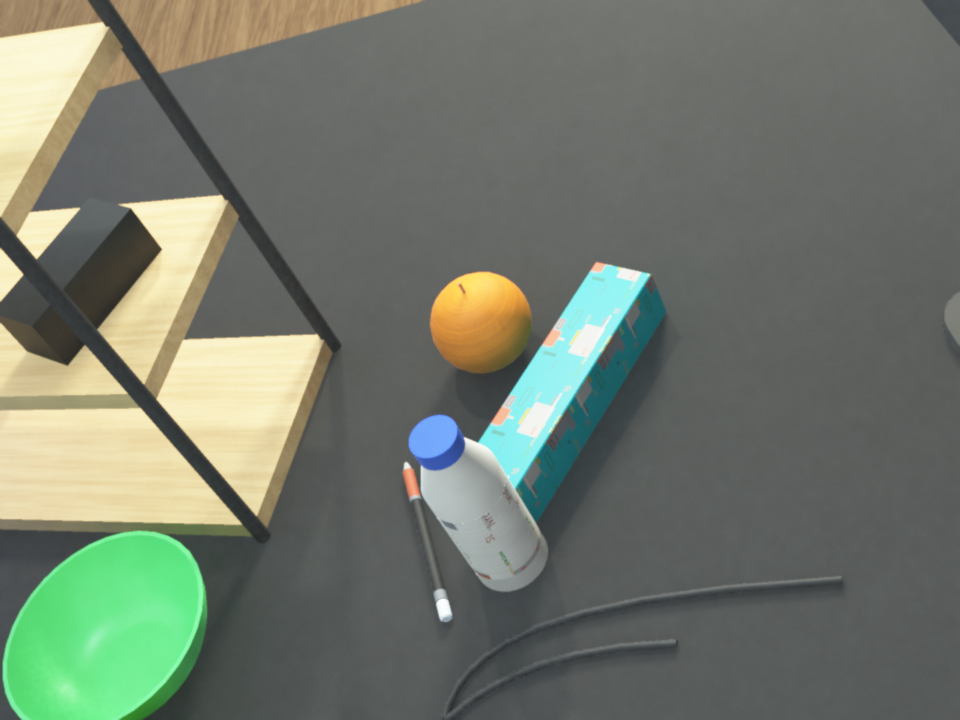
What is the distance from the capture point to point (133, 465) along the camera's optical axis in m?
1.094

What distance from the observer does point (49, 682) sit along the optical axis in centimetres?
98.2

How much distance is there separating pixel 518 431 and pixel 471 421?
3.23 inches

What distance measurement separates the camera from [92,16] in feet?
11.416

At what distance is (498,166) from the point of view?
3.880ft

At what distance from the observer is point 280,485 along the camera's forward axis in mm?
1046

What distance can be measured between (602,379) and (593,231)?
16.6cm

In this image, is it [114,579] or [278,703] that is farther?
[114,579]

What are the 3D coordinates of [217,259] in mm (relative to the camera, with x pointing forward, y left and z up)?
(983, 176, 67)

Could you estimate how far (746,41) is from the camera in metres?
1.170

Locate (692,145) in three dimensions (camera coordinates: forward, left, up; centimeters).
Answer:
(111.7, -16.2, 16.3)

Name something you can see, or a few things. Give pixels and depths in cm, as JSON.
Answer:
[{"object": "box", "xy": [573, 381], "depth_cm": 95.6}, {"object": "block", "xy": [85, 272], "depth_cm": 94.1}]

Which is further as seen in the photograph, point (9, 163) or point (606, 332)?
point (606, 332)

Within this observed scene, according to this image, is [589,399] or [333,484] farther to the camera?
[333,484]

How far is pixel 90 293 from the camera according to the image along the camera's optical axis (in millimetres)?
948

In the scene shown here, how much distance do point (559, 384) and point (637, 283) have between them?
9.2 cm

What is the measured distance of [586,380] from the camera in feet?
3.137

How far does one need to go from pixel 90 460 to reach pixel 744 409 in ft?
1.634
